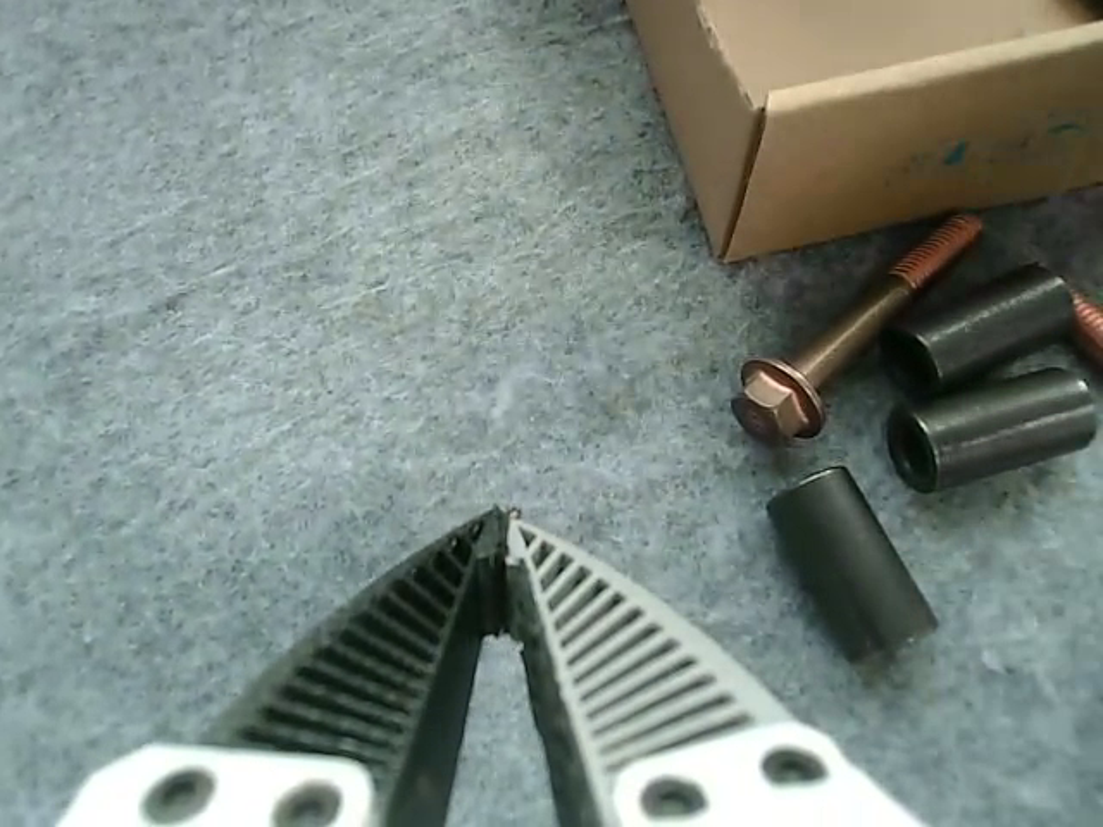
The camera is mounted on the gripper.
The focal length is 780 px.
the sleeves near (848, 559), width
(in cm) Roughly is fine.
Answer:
2cm
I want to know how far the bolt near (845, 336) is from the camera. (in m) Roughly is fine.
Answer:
0.16m
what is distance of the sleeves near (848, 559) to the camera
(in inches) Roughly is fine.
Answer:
6in
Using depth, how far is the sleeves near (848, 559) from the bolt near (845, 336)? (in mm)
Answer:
48mm
